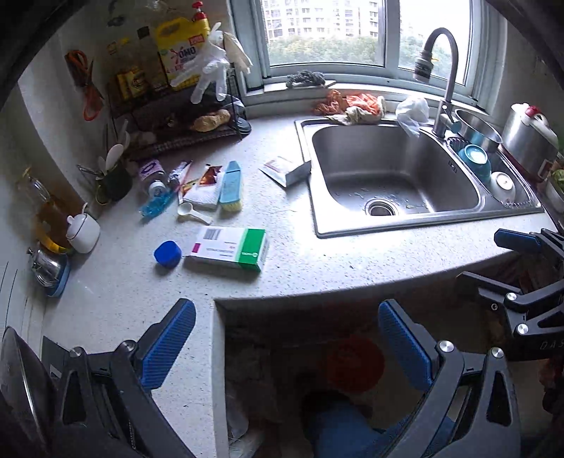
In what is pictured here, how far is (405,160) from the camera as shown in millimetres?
602

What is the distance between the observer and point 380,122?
532 millimetres

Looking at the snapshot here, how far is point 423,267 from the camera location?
26.8 cm

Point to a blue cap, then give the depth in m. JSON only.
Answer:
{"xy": [167, 253], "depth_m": 0.306}

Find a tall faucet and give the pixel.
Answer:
(452,73)

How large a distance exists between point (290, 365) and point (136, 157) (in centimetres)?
98.2

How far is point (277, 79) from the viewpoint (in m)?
0.561

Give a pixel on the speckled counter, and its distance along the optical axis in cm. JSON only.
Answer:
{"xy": [303, 254], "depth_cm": 30.4}

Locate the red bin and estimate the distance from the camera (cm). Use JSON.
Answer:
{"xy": [354, 363], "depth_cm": 69.3}

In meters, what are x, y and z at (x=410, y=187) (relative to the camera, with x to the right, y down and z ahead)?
(0.419, -0.163, 0.621)

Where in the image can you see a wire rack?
[176, 113]

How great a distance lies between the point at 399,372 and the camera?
0.740m

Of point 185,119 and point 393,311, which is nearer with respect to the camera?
point 393,311

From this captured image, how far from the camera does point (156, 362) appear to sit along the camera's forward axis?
2.54 inches

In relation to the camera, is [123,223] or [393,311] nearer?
[393,311]

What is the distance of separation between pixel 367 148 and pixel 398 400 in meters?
1.046

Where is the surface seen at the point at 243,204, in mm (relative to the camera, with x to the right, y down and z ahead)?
(-74, -56, 375)

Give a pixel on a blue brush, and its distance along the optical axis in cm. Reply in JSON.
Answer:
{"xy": [230, 186], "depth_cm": 37.3}

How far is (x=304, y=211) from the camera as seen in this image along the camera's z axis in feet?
1.150

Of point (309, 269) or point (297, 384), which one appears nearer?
point (309, 269)

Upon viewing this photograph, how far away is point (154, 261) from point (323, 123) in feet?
1.782

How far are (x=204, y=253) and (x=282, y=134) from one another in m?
0.375

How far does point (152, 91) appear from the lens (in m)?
0.411
